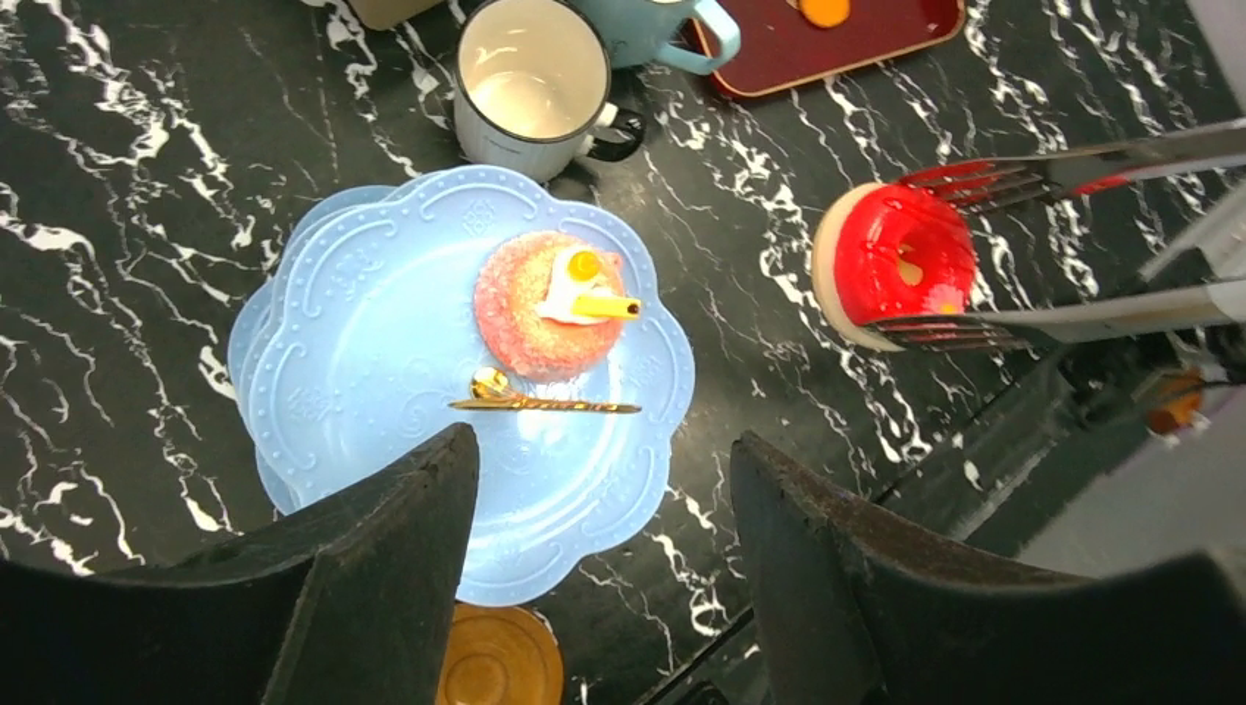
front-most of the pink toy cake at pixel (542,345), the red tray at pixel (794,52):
The pink toy cake.
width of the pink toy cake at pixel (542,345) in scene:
53 millimetres.
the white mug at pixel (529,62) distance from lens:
359 millimetres.
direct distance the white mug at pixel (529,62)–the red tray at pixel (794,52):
250 millimetres.
